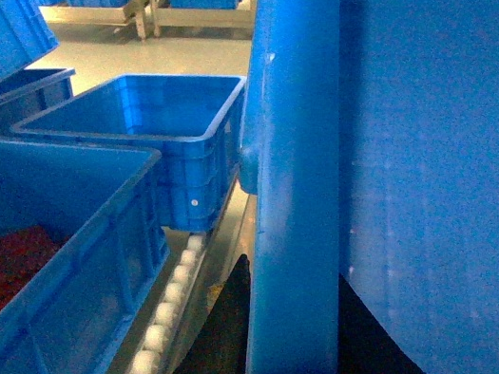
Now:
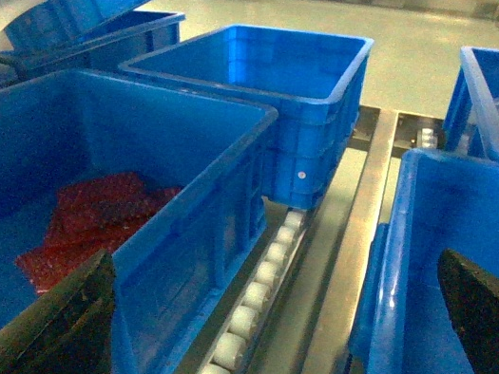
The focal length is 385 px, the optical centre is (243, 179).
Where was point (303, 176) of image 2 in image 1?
[196, 203]
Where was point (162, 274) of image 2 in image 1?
[68, 306]
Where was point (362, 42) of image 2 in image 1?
[238, 79]
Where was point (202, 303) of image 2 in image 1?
[116, 329]
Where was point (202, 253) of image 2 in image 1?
[107, 284]
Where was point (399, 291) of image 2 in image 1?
hidden
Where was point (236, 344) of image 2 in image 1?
[151, 358]
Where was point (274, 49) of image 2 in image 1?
[163, 93]
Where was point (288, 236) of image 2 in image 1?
[190, 257]
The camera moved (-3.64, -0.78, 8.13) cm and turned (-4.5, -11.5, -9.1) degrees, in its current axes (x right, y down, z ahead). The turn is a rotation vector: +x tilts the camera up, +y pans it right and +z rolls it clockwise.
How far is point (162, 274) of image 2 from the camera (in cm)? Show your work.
Same point in image 1: (68, 306)
Lens distortion: small
Corrected for the turn = (68, 306) rotated by (4.5, 11.5, 9.1) degrees = (143, 245)
Parallax in y = 245 − 274 = -29 px
Pixels from centre = 245 − 179 = 66 px
Depth = (focal length × move down − pixels from centre × move ahead) ÷ parallax = (385 × (-0.78) − 66 × 8.13) ÷ (-29) = (-300.3 − 536.58) ÷ (-29) = -836.88 ÷ (-29) = 28.9 cm
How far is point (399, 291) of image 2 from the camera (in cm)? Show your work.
Same point in image 1: hidden, so can't triangulate
Depth ≈ 21.9 cm
